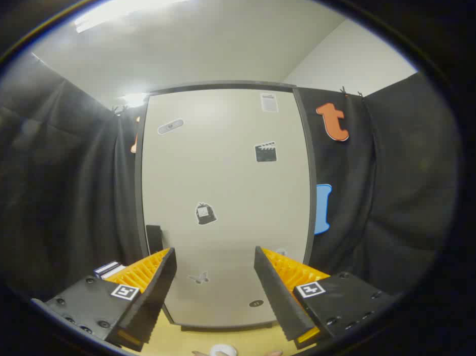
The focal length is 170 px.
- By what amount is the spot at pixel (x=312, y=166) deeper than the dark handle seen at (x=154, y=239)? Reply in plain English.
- The additional distance from the camera to the spot at pixel (x=312, y=166), beyond the dark handle seen at (x=154, y=239), is 2.5 in.
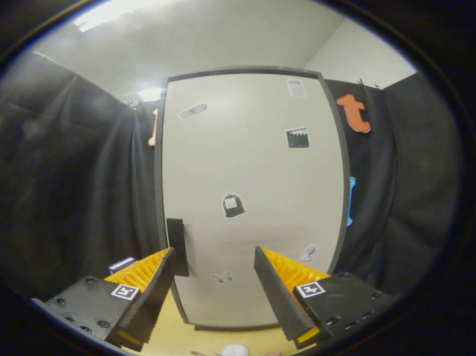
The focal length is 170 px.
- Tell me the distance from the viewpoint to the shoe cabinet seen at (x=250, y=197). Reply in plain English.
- The estimated depth of the shoe cabinet seen at (x=250, y=197) from the camera is 11.3 in.
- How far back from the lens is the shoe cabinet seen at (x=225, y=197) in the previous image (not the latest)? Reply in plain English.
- The distance between the camera and the shoe cabinet seen at (x=225, y=197) in the previous image (not the latest) comes out to 12.3 in.
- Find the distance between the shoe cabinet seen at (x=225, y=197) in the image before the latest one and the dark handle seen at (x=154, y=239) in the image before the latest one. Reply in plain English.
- A string stretched from the shoe cabinet seen at (x=225, y=197) in the image before the latest one to the dark handle seen at (x=154, y=239) in the image before the latest one would measure 6.7 in.
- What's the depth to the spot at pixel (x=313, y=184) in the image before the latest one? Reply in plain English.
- Seen from the camera, the spot at pixel (x=313, y=184) in the image before the latest one lies at a depth of 13.0 in.
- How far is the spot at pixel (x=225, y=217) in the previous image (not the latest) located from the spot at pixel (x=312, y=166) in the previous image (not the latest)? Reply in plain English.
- The Euclidean distance from the spot at pixel (x=225, y=217) in the previous image (not the latest) to the spot at pixel (x=312, y=166) in the previous image (not the latest) measures 8.6 in.
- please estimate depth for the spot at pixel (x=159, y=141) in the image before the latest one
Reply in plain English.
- The z-distance from the camera to the spot at pixel (x=159, y=141) in the image before the latest one is 12.3 in.
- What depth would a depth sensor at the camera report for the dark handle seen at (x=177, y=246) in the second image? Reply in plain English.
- The depth at the dark handle seen at (x=177, y=246) in the second image is 11.0 in.
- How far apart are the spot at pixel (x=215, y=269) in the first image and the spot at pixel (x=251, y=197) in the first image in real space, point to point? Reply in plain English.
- The distance of the spot at pixel (x=215, y=269) in the first image from the spot at pixel (x=251, y=197) in the first image is about 7.5 in.
